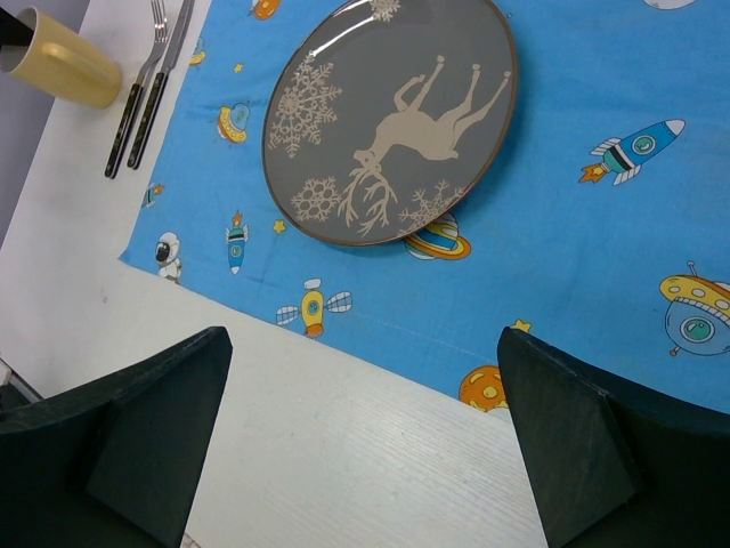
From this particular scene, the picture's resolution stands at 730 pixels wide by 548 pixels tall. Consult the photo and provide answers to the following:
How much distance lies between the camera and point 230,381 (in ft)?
1.25

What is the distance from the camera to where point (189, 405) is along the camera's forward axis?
4.58 inches

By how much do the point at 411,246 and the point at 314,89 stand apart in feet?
0.55

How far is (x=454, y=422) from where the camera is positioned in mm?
283

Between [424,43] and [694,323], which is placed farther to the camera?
[424,43]

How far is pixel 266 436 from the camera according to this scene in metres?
0.35

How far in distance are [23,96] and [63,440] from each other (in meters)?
0.78

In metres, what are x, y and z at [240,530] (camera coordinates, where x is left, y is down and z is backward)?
(0.094, 0.201, -0.347)

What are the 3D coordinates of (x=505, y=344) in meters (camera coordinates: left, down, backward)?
(-0.045, 0.022, -0.140)

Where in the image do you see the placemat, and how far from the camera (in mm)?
(593,227), 265 mm

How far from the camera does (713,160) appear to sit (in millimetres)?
242

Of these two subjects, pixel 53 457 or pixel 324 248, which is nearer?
pixel 53 457

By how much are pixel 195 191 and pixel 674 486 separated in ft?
1.48

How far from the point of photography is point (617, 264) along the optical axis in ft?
0.84

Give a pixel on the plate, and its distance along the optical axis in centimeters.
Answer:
[394, 115], 34.2 centimeters

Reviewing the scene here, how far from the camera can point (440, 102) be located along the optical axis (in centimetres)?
32.2

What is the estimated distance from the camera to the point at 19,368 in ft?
1.81

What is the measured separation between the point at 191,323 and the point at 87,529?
359mm

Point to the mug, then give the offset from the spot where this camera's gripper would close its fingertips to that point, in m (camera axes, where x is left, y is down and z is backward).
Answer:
(62, 62), offset (0.331, -0.253, -0.342)
